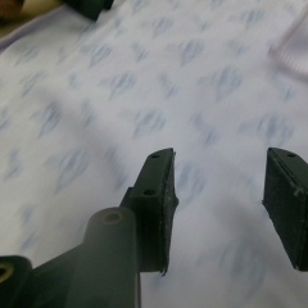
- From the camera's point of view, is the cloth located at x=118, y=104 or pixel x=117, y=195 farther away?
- The cloth located at x=118, y=104, by depth.
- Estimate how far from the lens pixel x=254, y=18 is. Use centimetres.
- 23.1 cm from the camera.
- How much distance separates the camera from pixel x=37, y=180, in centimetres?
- Close to 19.6 cm.
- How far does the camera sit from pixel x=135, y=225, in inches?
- Depth: 2.6 in.
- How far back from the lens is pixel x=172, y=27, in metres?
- Its depth is about 0.255 m.
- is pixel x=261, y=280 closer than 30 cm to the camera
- yes
